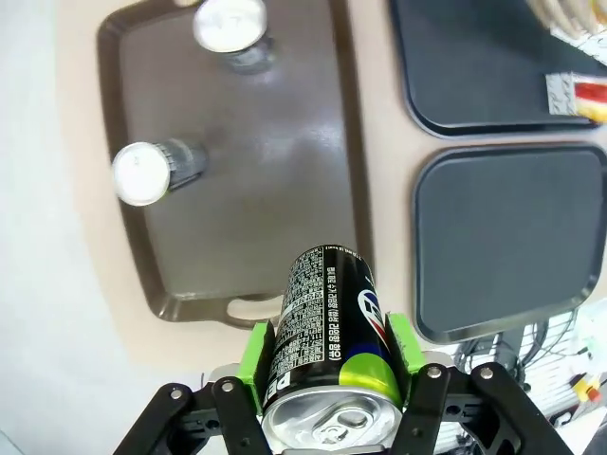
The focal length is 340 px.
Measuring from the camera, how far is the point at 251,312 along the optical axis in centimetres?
42.0

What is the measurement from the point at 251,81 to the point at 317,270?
27.1cm

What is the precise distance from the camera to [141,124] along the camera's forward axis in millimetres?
348

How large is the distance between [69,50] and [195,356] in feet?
1.518

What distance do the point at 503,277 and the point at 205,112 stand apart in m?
0.437

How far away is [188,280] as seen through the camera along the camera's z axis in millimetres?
419

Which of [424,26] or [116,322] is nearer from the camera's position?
[424,26]

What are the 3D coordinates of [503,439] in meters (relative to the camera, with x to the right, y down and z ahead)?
(0.053, 0.053, 0.073)

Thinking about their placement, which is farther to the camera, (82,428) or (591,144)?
(82,428)

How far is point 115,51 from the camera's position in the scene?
12.27 inches

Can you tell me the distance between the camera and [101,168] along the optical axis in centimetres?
36.6

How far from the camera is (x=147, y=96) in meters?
0.337

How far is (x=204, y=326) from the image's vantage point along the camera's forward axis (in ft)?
1.459

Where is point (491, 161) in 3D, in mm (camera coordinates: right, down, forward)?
(221, -102, 369)

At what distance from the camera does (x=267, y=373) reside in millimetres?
113

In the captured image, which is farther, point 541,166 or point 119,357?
point 119,357

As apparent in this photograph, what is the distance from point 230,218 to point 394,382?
12.64 inches

